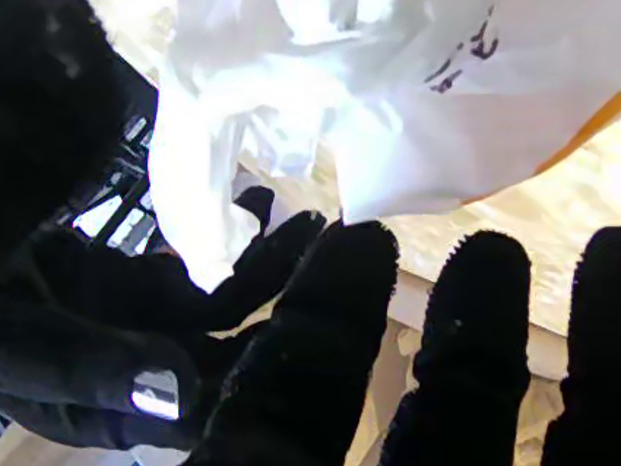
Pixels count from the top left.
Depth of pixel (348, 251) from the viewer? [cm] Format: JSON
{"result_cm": 13.4}
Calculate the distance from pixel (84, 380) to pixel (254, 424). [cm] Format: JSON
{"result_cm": 14.1}
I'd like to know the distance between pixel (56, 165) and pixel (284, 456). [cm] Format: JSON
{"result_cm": 5.7}
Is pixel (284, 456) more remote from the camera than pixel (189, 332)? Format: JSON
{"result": false}
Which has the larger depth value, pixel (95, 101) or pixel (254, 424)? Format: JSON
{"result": "pixel (254, 424)"}
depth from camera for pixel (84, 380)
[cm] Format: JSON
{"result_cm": 24.2}
